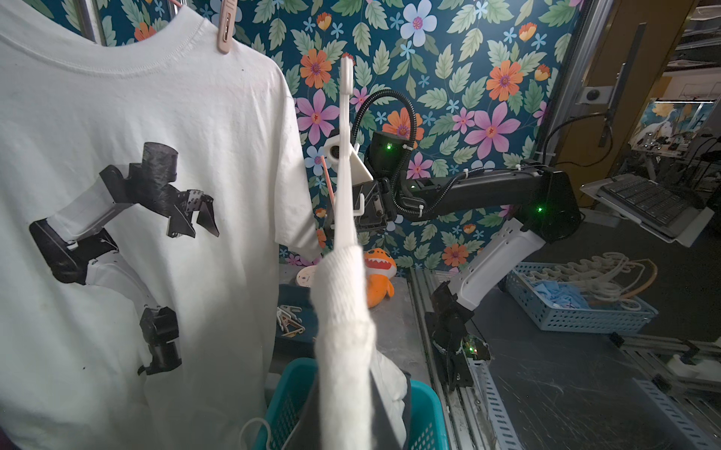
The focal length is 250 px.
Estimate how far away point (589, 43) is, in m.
0.631
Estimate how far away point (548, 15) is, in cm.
63.4
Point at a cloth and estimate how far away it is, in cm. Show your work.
Pixel: (564, 296)
Endpoints: (535, 291), (583, 297)
Size in pixels = √((583 − 535)² + (297 − 291)²) = 48 px
True size ≈ 13.2 cm
Depth = focal length × true size ÷ size in pixels = 250 × 13.2 ÷ 48 = 68.8 cm
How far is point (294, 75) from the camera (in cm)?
71.2
